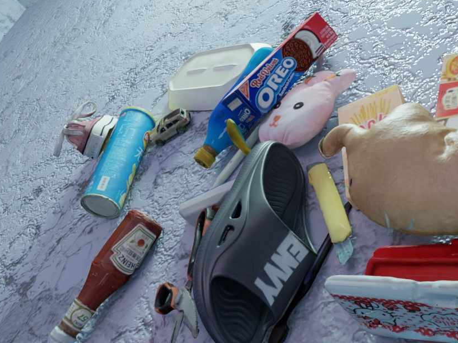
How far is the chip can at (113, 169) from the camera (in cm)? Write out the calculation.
Edges: (144, 109), (96, 215)
True size across the line of sight ≈ 21.2 cm
Size in the image = √((144 − 96)² + (215 − 109)²) = 116 px
Focal length ≈ 510 px
Distance from the camera = focal length × true size ÷ size in the image = 510 × 21.2 ÷ 116 = 93.2 cm
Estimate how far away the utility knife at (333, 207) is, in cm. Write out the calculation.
Edges: (313, 163), (349, 258)
True size across the line of sight ≈ 11.8 cm
Size in the image = √((349 − 313)² + (258 − 163)²) = 102 px
Distance from the camera = focal length × true size ÷ size in the image = 510 × 11.8 ÷ 102 = 59.0 cm
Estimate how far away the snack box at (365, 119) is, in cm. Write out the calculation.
Edges: (401, 93), (345, 195)
True size across the line of sight ≈ 13.8 cm
Size in the image = √((401 − 345)² + (195 − 93)²) = 116 px
Distance from the camera = focal length × true size ÷ size in the image = 510 × 13.8 ÷ 116 = 60.7 cm
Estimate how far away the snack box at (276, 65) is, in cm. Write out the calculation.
Edges: (230, 117), (329, 24)
True size across the line of sight ≈ 20.4 cm
Size in the image = √((329 − 230)² + (117 − 24)²) = 136 px
Distance from the camera = focal length × true size ÷ size in the image = 510 × 20.4 ÷ 136 = 76.5 cm
